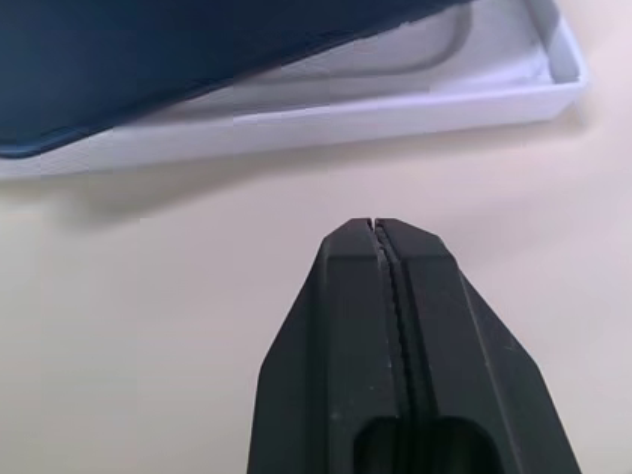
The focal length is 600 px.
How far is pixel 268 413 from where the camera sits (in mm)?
64

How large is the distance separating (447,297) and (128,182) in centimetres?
13.0

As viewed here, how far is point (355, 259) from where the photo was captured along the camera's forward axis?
3.02 inches

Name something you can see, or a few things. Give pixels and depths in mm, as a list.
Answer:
- white box (300, 116): 177 mm

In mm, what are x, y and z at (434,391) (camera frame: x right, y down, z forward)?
(12, 16, 61)

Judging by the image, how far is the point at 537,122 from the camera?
0.218 m

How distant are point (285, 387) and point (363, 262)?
0.019 meters

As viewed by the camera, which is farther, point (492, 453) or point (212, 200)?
point (212, 200)

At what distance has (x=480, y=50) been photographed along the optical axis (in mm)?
221

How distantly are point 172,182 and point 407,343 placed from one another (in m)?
0.126

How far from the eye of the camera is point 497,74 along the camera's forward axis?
0.219 metres

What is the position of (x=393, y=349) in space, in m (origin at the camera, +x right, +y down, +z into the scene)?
(0.009, 0.013, 0.067)

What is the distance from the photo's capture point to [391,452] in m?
0.061

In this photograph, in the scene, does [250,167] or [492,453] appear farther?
[250,167]

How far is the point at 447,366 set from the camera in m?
0.063

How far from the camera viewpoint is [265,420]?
6.3cm

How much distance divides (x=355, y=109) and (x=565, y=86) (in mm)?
81
